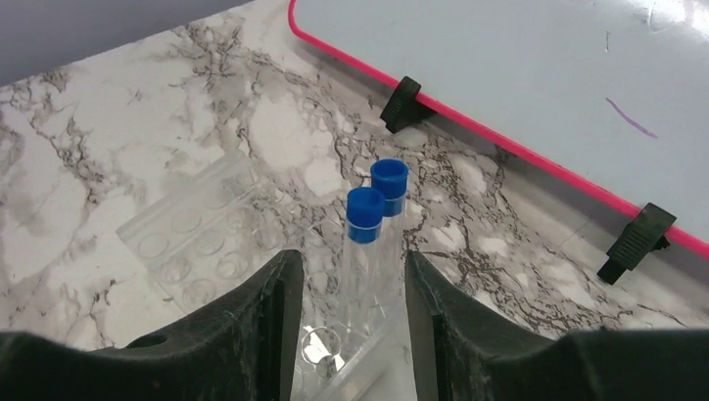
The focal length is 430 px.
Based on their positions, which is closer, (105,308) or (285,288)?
(285,288)

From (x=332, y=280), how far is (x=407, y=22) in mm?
174

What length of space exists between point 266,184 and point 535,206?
0.161 m

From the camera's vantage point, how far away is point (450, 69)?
257 millimetres

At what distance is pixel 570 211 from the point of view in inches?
9.34

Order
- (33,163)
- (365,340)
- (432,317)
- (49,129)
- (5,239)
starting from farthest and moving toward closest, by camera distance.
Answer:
1. (49,129)
2. (33,163)
3. (5,239)
4. (365,340)
5. (432,317)

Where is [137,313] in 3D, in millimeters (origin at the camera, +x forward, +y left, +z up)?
(217, 110, -57)

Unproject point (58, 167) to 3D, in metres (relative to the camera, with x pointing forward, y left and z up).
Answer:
(0.290, 0.199, 0.022)

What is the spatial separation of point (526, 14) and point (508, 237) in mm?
124

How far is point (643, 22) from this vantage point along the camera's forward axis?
198mm

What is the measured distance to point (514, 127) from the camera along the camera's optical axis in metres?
0.231

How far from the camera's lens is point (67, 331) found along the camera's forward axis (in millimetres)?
213

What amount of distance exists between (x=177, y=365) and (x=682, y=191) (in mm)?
215

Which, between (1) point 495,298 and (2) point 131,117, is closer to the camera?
(1) point 495,298

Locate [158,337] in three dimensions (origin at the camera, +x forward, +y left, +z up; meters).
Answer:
(0.076, 0.035, -0.024)

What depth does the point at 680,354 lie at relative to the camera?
3.2 centimetres

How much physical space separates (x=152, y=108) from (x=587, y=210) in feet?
1.009

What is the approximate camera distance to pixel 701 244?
0.179 metres

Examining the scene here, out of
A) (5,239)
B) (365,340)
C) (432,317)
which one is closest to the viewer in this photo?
(432,317)

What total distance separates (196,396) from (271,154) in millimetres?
230

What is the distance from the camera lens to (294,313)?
14.2 cm

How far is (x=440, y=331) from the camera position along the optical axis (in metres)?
0.083

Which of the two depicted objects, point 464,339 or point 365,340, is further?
point 365,340
